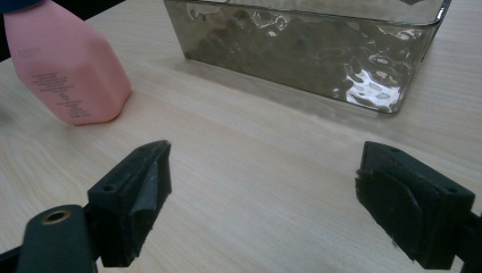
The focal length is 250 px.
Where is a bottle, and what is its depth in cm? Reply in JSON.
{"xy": [69, 69], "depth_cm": 21.2}
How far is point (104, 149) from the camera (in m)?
0.239
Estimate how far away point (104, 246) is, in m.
0.067
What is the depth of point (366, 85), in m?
0.197
